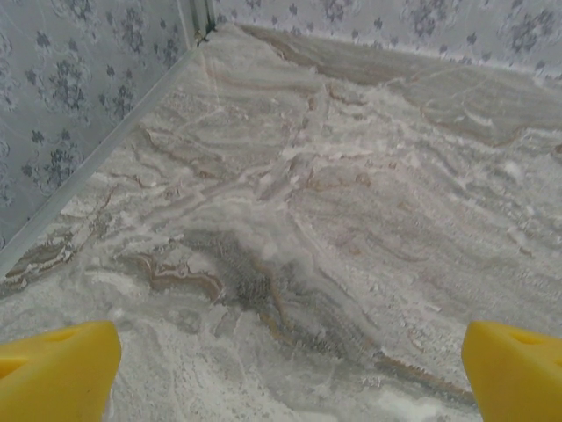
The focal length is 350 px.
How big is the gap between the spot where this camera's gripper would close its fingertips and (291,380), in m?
0.140

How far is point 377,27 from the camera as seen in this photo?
0.450 meters

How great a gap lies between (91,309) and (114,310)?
0.054ft

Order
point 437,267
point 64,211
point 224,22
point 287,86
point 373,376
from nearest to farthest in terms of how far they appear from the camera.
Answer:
point 373,376, point 437,267, point 64,211, point 287,86, point 224,22

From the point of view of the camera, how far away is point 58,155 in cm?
35.2

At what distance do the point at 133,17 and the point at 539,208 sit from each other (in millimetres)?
470

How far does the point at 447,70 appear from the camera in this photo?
40.8 centimetres

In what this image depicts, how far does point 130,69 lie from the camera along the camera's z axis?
0.422m

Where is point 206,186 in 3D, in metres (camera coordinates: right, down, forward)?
(-0.069, -0.022, 0.304)

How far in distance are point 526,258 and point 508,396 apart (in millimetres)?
231

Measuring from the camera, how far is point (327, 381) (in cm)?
21.3

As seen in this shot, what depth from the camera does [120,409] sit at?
0.204 metres

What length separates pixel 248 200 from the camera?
295 mm

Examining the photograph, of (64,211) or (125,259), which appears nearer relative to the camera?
(125,259)

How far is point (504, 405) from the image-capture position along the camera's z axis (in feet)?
0.253

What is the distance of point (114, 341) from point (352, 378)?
0.166 m

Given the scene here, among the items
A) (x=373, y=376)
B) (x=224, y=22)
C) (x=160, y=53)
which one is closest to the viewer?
(x=373, y=376)

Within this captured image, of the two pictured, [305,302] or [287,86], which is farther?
[287,86]

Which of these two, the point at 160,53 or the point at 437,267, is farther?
the point at 160,53

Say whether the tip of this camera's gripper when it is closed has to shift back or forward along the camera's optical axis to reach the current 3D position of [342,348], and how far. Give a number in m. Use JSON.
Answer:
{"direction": "forward", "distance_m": 0.132}

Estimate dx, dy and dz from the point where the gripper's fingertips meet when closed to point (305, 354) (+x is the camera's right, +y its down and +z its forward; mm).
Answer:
(12, 58, 130)

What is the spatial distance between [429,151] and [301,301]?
0.640ft

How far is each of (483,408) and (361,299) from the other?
159mm

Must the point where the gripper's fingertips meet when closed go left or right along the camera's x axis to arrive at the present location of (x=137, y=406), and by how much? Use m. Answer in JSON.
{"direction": "left", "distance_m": 0.090}

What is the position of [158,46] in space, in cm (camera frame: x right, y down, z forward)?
(-17.1, -22.2, 46.0)

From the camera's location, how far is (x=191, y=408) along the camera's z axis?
8.06 inches

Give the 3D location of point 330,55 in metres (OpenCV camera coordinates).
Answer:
(0.056, -0.193, 0.427)
